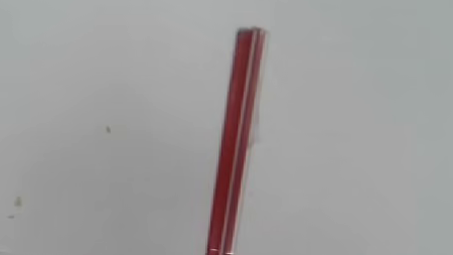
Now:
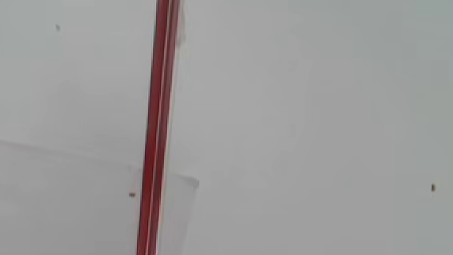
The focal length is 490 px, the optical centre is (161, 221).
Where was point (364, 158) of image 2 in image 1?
out of view
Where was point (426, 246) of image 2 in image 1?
out of view
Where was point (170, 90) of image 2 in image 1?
[236, 198]
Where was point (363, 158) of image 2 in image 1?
out of view
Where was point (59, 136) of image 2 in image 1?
[105, 252]
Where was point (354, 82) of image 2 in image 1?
out of view
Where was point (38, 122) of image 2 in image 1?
[81, 238]
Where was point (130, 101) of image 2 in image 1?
[188, 211]
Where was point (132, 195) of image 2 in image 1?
out of view
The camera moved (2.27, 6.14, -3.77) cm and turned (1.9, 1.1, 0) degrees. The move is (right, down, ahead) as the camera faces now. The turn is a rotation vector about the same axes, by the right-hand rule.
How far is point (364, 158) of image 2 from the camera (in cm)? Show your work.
In image 1: out of view, so can't triangulate
Depth: about 26.1 cm
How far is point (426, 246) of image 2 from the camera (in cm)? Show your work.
In image 1: out of view, so can't triangulate
Depth: about 27.8 cm
